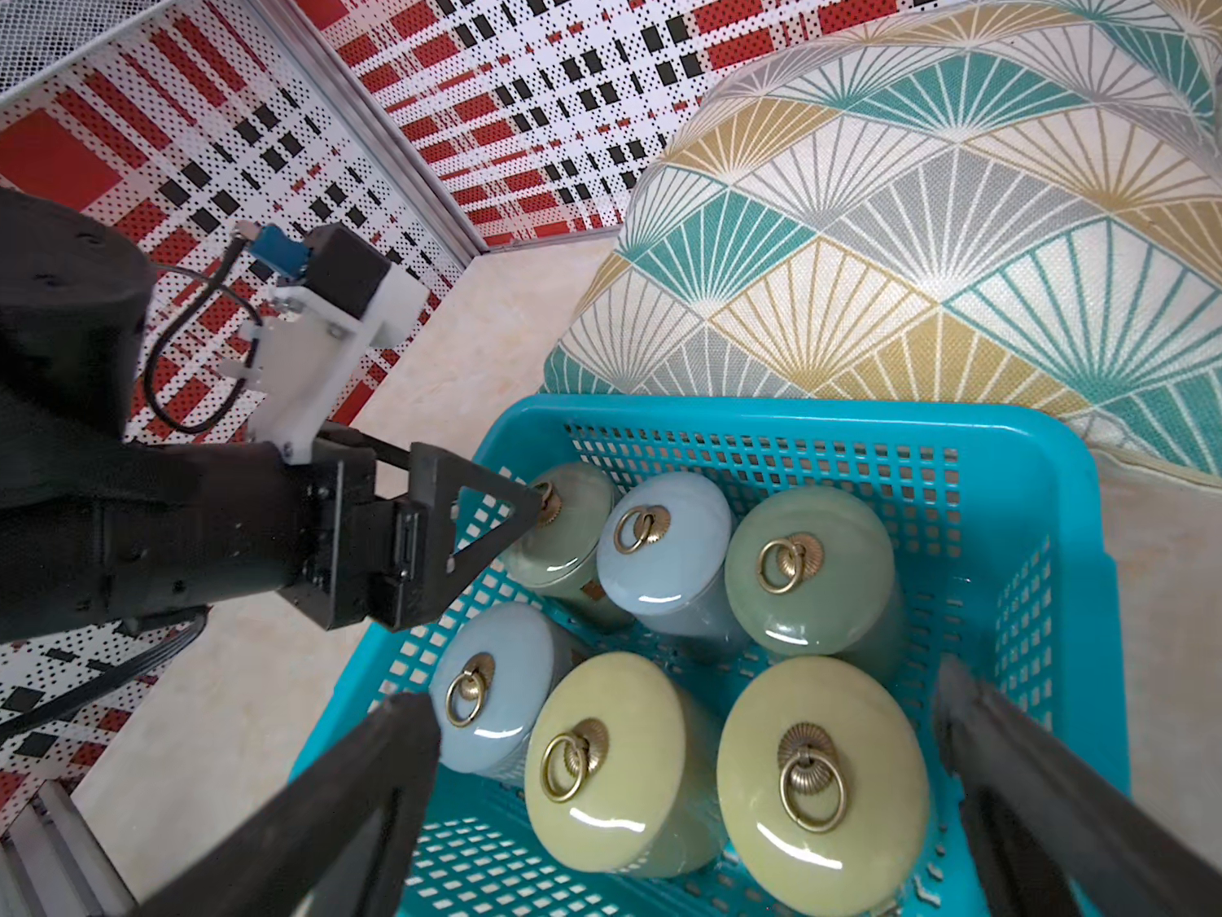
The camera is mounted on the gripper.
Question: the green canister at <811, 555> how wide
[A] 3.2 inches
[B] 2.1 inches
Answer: [A]

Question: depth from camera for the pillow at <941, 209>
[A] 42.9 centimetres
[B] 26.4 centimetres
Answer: [B]

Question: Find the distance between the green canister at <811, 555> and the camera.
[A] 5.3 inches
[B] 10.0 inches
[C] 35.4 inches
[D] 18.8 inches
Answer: [B]

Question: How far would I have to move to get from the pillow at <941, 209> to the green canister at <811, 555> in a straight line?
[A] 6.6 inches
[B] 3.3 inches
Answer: [A]

